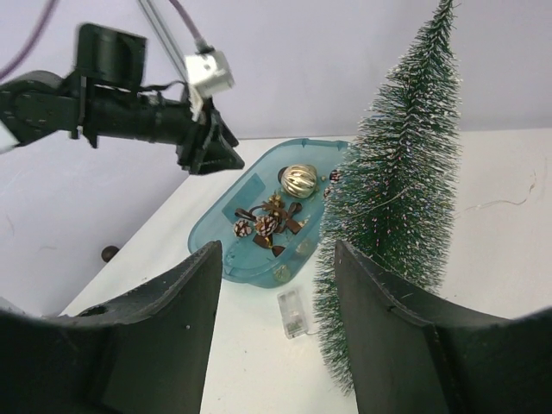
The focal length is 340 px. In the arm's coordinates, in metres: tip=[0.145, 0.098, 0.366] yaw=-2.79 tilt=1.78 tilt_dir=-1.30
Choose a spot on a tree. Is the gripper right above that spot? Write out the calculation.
Tree: at (390, 206)
Spot straight below the gripper: below the picture
Gap right in the picture ≈ 0.058 m
Gap up in the picture ≈ 0.089 m
Picture right, in the arm's axes = (cos(yaw), sin(yaw)) = (cos(-2.79), sin(-2.79)) = (-0.939, -0.344)
Picture up, in the arm's axes = (-sin(yaw), cos(yaw)) = (0.344, -0.939)
Move = gap right × picture right + gap up × picture up = 0.058 × (-0.939, -0.344) + 0.089 × (0.344, -0.939) = (-0.024, -0.104) m
Goal = tip + move = (0.145, 0.098) + (-0.024, -0.104) = (0.121, -0.006) m
Distance to move = √((-0.024)² + (-0.104)²) = 0.107 m
Lined up (within 0.02 m)? 0.107 ≥ 0.02, so no
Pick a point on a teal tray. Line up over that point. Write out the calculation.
Teal tray: at (250, 272)
Spot straight below the gripper: below the picture
Gap right in the picture ≈ -0.168 m
Gap up in the picture ≈ 0.269 m
Picture right, in the arm's axes = (cos(yaw), sin(yaw)) = (cos(-2.79), sin(-2.79)) = (-0.939, -0.344)
Picture up, in the arm's axes = (-sin(yaw), cos(yaw)) = (0.344, -0.939)
Move = gap right × picture right + gap up × picture up = -0.168 × (-0.939, -0.344) + 0.269 × (0.344, -0.939) = (0.250, -0.195) m
Goal = tip + move = (0.145, 0.098) + (0.250, -0.195) = (0.395, -0.097) m
Distance to move = √(0.250² + (-0.195)²) = 0.317 m
Lined up to begin with (within 0.02 m)? 0.317 ≥ 0.02, so no
